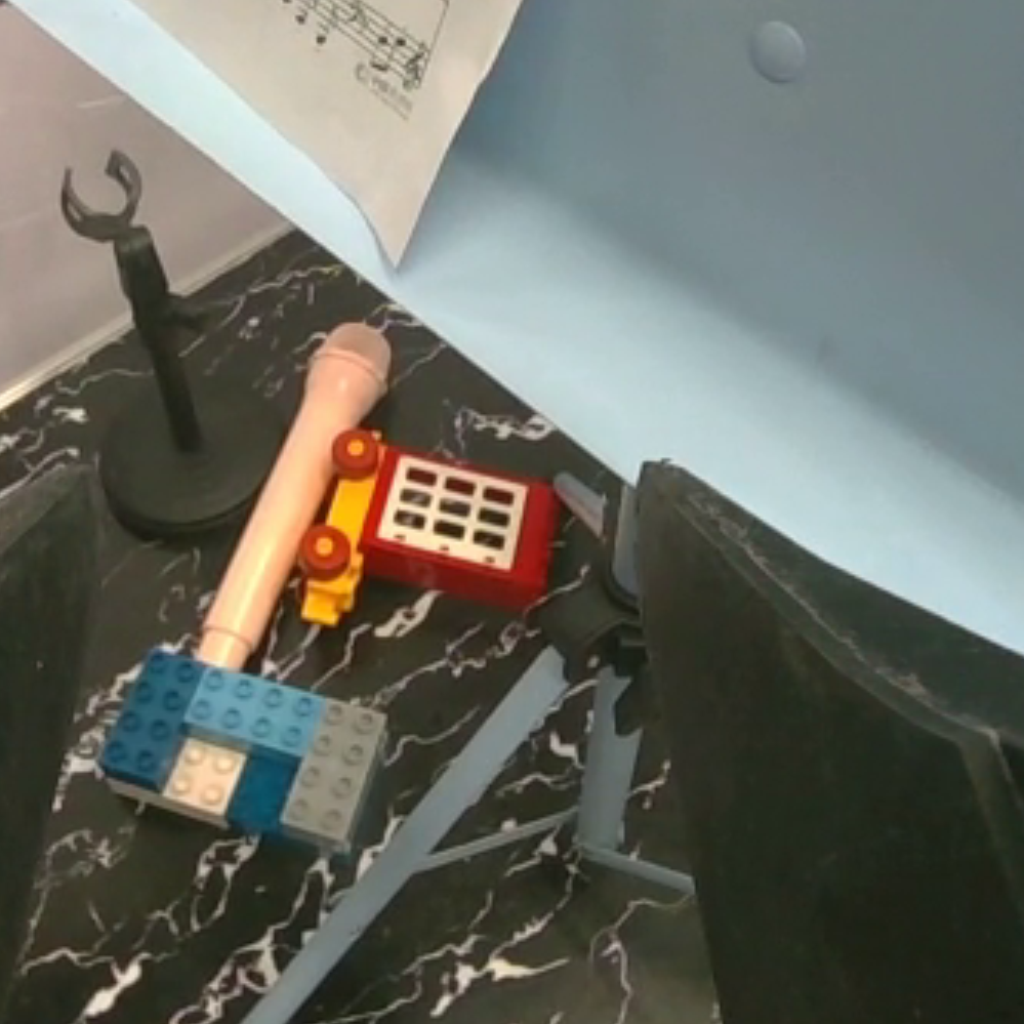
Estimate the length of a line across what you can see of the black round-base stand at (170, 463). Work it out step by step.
Actual size ~ 10.5 cm
Edges: (99, 467), (271, 458)
Size in the image = sqrt((271 - 99)**2 + (467 - 458)**2) = 172 px
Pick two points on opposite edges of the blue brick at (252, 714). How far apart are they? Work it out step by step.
Actual size ~ 6.2 cm
Edges: (195, 697), (313, 732)
Size in the image = sqrt((313 - 195)**2 + (732 - 697)**2) = 123 px
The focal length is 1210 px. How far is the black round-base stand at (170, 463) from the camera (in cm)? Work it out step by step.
Depth = focal length * actual size / size in the image = 1210 * 10.5 / 172 = 73.9 cm
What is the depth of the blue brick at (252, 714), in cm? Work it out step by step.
Depth = focal length * actual size / size in the image = 1210 * 6.2 / 123 = 61.0 cm
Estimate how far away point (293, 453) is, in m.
0.697
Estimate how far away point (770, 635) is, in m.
0.100
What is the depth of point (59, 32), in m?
0.264
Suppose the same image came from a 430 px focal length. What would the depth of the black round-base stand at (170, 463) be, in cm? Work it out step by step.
Depth = focal length * actual size / size in the image = 430 * 10.5 / 172 = 26.2 cm
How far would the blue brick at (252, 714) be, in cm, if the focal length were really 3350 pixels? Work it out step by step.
Depth = focal length * actual size / size in the image = 3350 * 6.2 / 123 = 168.9 cm
